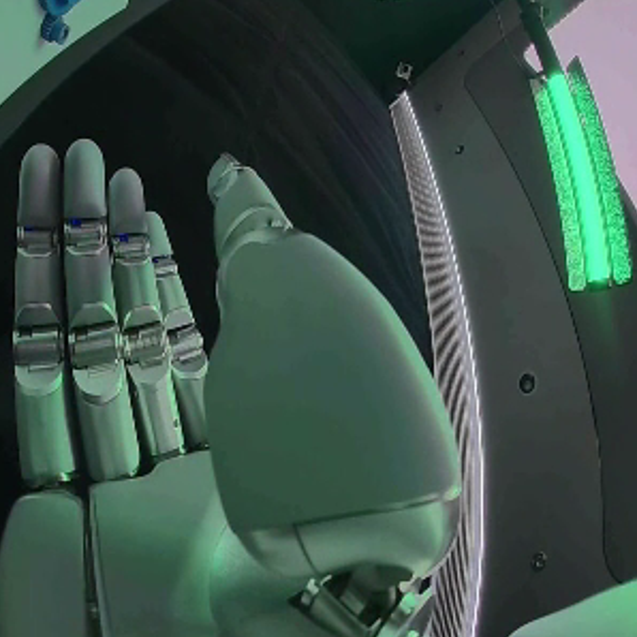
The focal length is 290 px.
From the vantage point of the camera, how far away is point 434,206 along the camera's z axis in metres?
2.028

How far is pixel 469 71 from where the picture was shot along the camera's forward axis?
6.625 feet

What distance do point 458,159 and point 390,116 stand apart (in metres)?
1.098

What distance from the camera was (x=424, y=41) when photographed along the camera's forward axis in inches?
89.68

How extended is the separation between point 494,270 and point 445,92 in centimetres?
149.2

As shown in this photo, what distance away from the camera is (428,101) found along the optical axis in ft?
7.840

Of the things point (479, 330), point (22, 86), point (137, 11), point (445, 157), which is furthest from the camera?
point (445, 157)

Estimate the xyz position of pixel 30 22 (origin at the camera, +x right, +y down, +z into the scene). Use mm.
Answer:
(-210, -188, 95)

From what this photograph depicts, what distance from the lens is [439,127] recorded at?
220.8cm

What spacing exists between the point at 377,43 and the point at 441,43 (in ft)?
2.126

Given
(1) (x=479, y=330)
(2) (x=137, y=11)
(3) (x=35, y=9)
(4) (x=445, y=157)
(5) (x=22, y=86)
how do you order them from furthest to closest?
1. (4) (x=445, y=157)
2. (1) (x=479, y=330)
3. (2) (x=137, y=11)
4. (5) (x=22, y=86)
5. (3) (x=35, y=9)

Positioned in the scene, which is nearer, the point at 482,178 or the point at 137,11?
the point at 137,11

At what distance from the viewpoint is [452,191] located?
195.6 centimetres

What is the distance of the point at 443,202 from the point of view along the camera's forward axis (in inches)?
78.81

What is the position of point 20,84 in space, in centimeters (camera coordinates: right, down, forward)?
(-25.3, -16.8, 12.4)

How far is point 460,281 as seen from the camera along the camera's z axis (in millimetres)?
1737

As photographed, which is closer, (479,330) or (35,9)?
(35,9)

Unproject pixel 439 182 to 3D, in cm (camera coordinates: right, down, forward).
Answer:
(96.0, -78.8, 207.9)

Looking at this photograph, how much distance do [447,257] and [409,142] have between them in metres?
1.162

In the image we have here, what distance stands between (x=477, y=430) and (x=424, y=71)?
8.826ft

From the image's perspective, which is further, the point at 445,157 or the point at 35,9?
the point at 445,157

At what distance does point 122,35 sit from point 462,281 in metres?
1.871

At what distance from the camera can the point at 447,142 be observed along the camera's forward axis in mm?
2099
